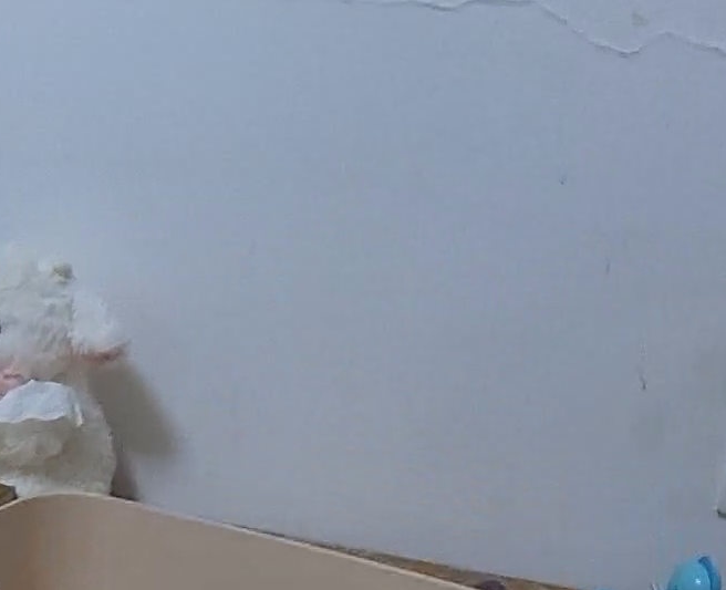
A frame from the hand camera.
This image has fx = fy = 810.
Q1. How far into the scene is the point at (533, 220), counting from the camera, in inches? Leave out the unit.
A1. 25.4

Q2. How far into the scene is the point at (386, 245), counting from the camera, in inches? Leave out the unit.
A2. 26.0

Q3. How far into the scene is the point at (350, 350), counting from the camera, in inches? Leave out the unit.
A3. 26.6

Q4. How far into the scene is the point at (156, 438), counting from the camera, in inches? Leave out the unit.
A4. 27.8

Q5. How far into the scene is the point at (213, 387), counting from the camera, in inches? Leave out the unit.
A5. 27.4

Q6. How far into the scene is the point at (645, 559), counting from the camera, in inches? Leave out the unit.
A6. 26.0

